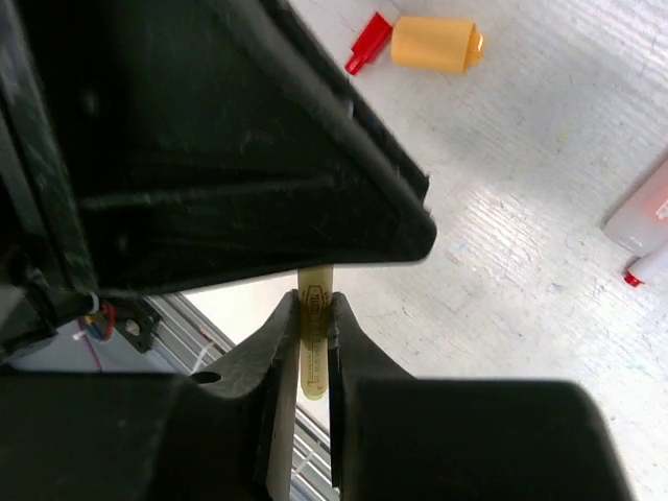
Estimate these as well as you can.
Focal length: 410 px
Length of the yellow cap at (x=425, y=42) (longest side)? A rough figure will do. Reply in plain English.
At its longest, the yellow cap at (x=425, y=42) measures roughly 46 millimetres.

